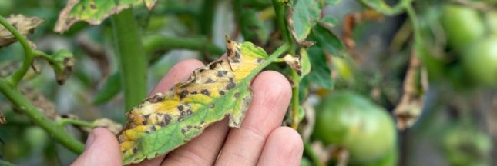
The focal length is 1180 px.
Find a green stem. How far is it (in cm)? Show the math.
Location: (130, 58)
Opposite edges: (124, 10), (137, 104)
Span in pixels = sqrt((137 - 124)^2 + (104 - 10)^2) = 95 px
True span ≈ 5.7 cm
Depth = focal length * true span / span in pixels = 1180 * 5.7 / 95 = 70.8 cm
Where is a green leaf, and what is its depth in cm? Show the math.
Location: (319, 68)
Opposite edges: (313, 46), (324, 87)
Span in pixels = sqrt((324 - 313)^2 + (87 - 46)^2) = 42 px
True span ≈ 2.5 cm
Depth = focal length * true span / span in pixels = 1180 * 2.5 / 42 = 70.2 cm
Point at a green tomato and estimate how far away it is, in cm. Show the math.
Location: (461, 25)
Opposite edges: (445, 5), (473, 41)
Span in pixels = sqrt((473 - 445)^2 + (41 - 5)^2) = 46 px
True span ≈ 4.7 cm
Depth = focal length * true span / span in pixels = 1180 * 4.7 / 46 = 120.6 cm
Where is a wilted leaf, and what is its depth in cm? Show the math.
Location: (411, 94)
Opposite edges: (404, 129), (414, 51)
Span in pixels = sqrt((414 - 404)^2 + (129 - 51)^2) = 79 px
True span ≈ 5.5 cm
Depth = focal length * true span / span in pixels = 1180 * 5.5 / 79 = 82.2 cm
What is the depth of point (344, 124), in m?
0.931
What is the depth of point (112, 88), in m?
0.788
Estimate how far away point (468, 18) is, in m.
1.238
